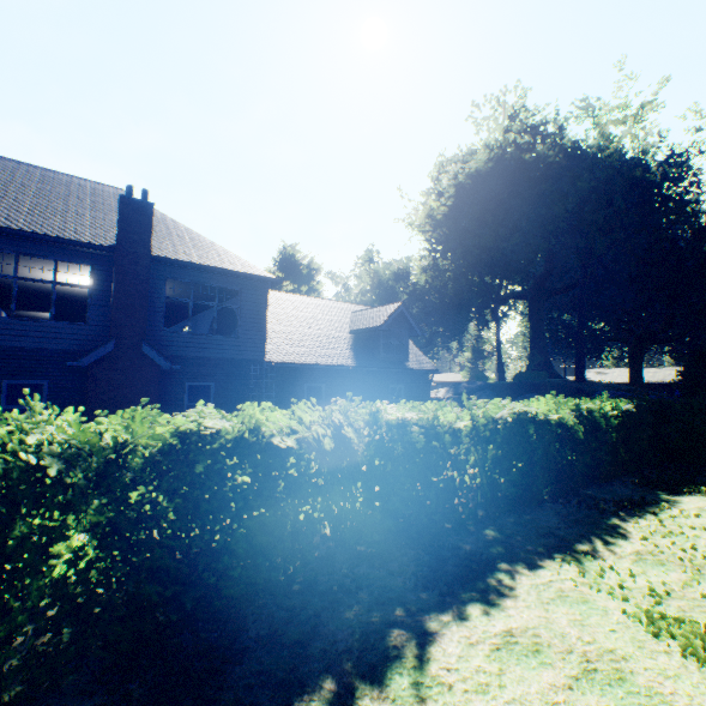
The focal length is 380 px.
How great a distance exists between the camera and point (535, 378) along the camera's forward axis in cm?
3515

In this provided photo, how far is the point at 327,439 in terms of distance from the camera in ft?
17.6

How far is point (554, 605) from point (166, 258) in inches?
556

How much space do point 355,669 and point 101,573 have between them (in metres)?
2.83

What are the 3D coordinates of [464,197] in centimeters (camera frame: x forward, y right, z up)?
(3634, 1050, 1475)

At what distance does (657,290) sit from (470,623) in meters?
50.4

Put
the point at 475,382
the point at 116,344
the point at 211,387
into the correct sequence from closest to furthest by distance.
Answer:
the point at 116,344 → the point at 211,387 → the point at 475,382

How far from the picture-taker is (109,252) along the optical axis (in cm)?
1225

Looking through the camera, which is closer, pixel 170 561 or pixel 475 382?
pixel 170 561

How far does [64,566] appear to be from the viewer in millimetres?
5246

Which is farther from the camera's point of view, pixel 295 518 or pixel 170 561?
pixel 295 518

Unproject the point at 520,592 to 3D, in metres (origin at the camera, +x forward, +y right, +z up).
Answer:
(5.24, 2.23, -3.20)

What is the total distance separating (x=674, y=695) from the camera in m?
3.58

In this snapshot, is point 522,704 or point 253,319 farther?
point 253,319

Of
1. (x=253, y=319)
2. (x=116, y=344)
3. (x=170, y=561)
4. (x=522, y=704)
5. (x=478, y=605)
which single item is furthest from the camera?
(x=253, y=319)

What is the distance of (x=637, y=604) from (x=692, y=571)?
2.20 meters

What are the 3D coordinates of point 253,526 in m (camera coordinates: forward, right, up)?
(4.98, -1.30, -2.25)

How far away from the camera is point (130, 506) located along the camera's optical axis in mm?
4281

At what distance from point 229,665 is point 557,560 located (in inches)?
196

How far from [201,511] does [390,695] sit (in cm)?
280

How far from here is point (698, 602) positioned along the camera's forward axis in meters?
5.54

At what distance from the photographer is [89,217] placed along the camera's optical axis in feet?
44.3

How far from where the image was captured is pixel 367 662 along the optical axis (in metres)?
4.00
